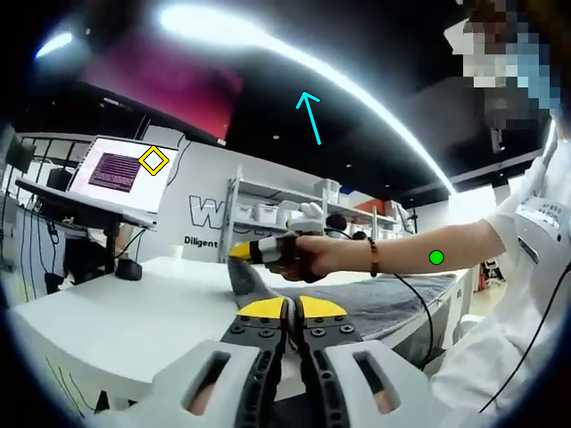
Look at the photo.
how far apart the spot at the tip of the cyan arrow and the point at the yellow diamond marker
Around 2.18 m.
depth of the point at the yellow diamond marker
Around 0.42 m.
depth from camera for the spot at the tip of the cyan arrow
Around 2.03 m.
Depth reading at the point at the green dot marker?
Around 0.22 m.
